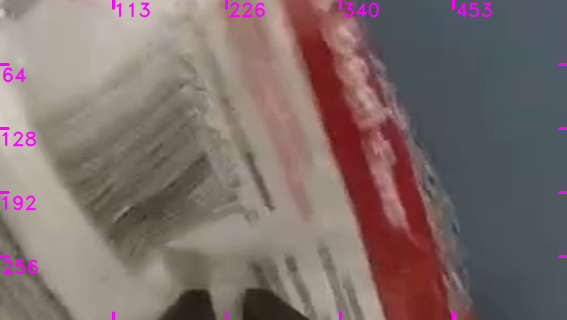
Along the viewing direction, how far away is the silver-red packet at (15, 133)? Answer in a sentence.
That's 9.2 cm.
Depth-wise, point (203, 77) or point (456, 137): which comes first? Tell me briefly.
Point (203, 77), by the look of it.
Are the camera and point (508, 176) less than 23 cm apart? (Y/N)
Y
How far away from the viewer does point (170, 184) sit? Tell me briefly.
Roughly 10.2 cm from the viewpoint.
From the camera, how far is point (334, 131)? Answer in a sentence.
Its depth is about 10.6 cm.
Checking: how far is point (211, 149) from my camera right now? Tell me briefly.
Approximately 10.2 cm.
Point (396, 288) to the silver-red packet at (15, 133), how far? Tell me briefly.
Around 6.5 cm, point to point.
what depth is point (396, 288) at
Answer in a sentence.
Point (396, 288) sits about 11.3 cm away.
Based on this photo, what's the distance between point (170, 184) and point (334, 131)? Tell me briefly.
Around 2.7 cm.
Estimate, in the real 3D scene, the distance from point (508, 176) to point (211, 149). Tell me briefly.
Somewhere around 6.2 cm.
